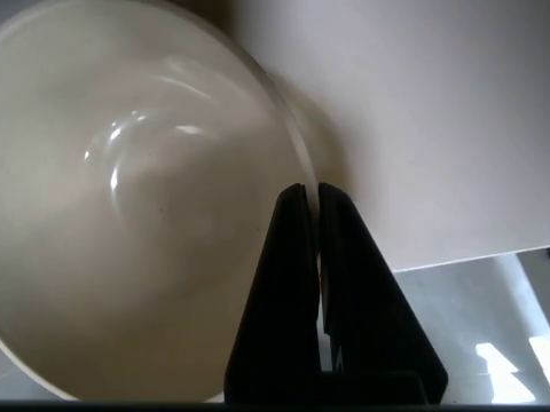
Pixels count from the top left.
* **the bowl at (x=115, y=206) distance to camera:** 0.192 m.
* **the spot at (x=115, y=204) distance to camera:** 0.192 m.
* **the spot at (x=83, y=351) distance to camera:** 0.167 m.
